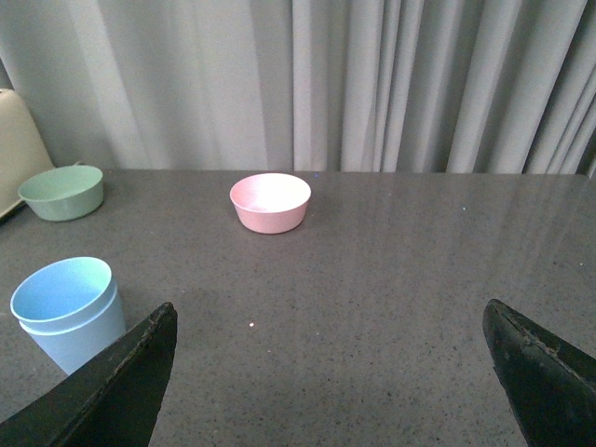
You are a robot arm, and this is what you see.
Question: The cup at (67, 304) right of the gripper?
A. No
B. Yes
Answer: A

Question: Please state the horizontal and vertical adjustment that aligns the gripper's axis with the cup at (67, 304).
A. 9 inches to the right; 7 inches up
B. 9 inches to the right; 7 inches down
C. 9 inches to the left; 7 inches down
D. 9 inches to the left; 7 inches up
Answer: C

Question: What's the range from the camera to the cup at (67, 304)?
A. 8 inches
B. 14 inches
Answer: B

